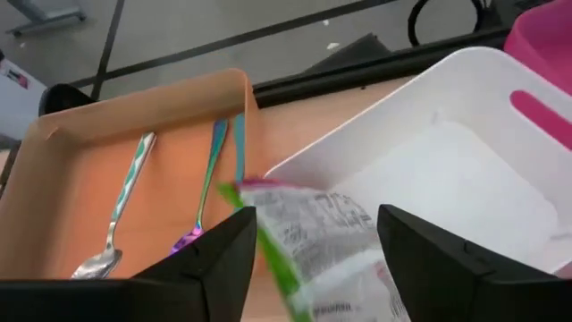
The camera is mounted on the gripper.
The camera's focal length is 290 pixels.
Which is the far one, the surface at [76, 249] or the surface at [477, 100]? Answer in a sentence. Between the surface at [76, 249] and the surface at [477, 100], the more distant from the lens is the surface at [76, 249].
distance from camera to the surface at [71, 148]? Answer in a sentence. From where the picture was taken, the surface at [71, 148] is about 33.9 cm away.
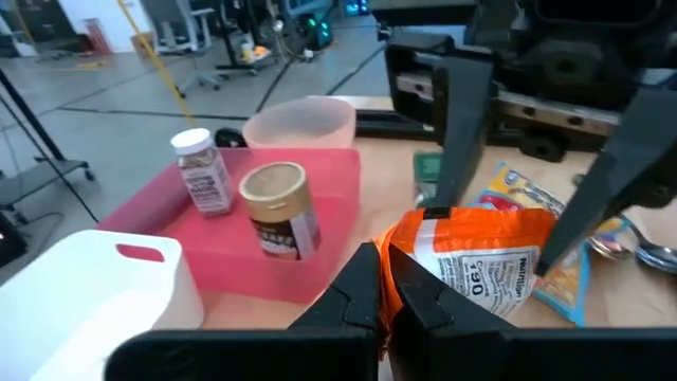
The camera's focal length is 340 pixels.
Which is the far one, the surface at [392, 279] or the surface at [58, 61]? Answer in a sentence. Between the surface at [392, 279] and the surface at [58, 61], the more distant from the lens is the surface at [58, 61].
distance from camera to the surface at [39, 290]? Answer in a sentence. From where the picture was taken, the surface at [39, 290] is about 29.6 cm away.
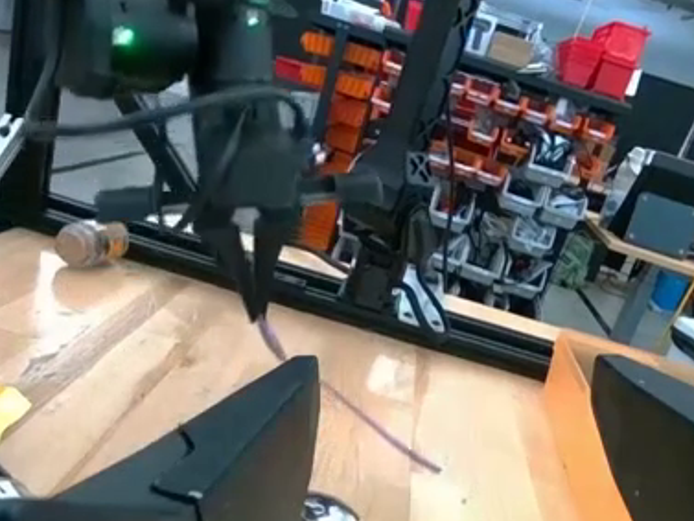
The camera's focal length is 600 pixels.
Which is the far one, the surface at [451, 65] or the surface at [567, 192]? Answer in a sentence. Between the surface at [451, 65] and the surface at [567, 192], the more distant from the lens is the surface at [567, 192].
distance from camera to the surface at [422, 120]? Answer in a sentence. From where the picture was taken, the surface at [422, 120] is about 54.7 cm away.
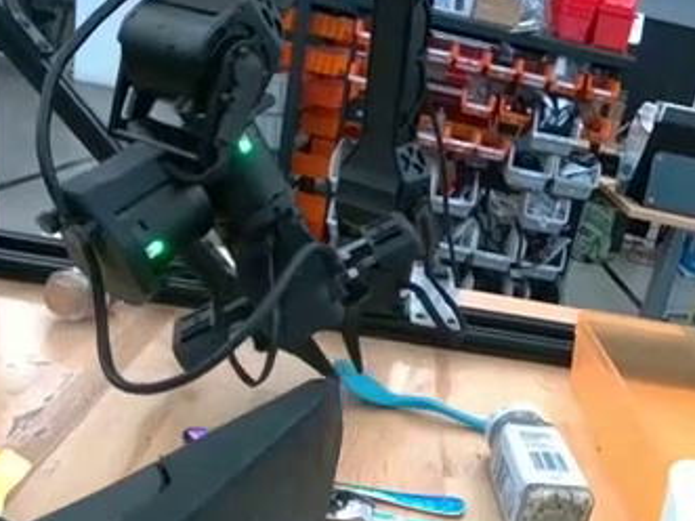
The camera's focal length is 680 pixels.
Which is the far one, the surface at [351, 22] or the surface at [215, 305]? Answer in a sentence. Between the surface at [351, 22] and the surface at [215, 305], the more distant from the lens is the surface at [351, 22].
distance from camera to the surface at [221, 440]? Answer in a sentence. From where the picture was taken, the surface at [221, 440] is about 8.4 cm away.
